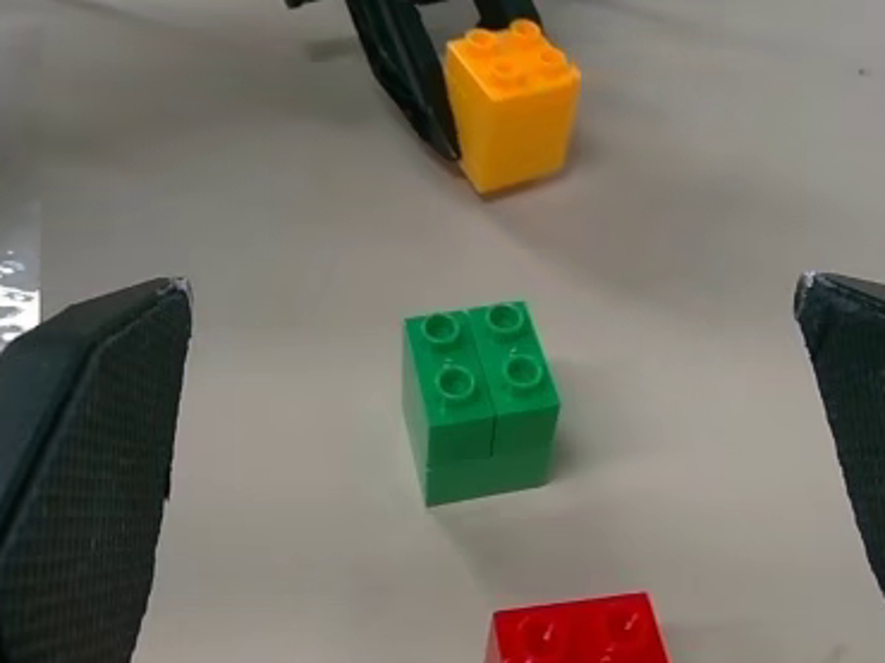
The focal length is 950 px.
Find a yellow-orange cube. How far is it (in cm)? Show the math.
Location: (510, 84)
Edge pixels: (504, 32), (532, 180)
Apparent size = sqrt((532 - 504)^2 + (180 - 32)^2) = 151 px
Actual size ≈ 4.2 cm
Depth = focal length * actual size / apparent size = 950 * 4.2 / 151 = 26.4 cm
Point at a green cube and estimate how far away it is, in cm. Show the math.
Location: (510, 355)
Edge pixels: (504, 305), (530, 449)
Apparent size = sqrt((530 - 504)^2 + (449 - 305)^2) = 146 px
Actual size ≈ 2.9 cm
Depth = focal length * actual size / apparent size = 950 * 2.9 / 146 = 18.9 cm
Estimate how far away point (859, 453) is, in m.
0.090
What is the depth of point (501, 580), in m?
0.191
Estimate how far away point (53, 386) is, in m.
0.070
